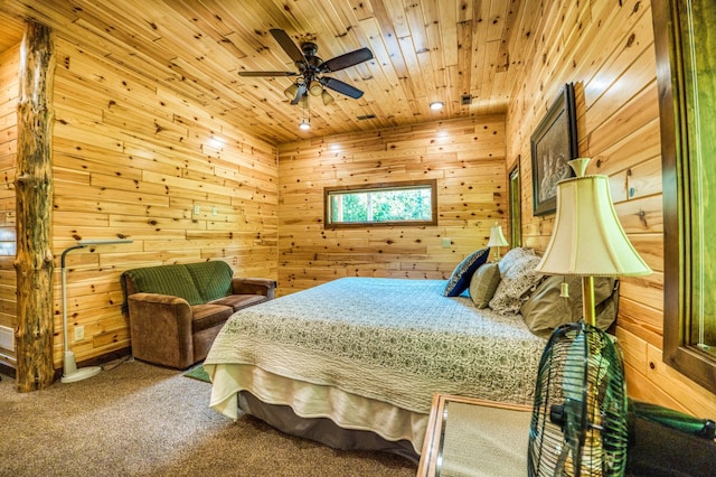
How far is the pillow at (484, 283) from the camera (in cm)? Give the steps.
Edge pixels: (496, 263), (476, 307)
True span ≈ 31.6 cm
Span in pixels = √((496 - 476)² + (307 - 263)²) = 48 px
Focal length ≈ 310 px
Depth = focal length · true span / span in pixels = 310 · 31.6 / 48 = 204.1 cm
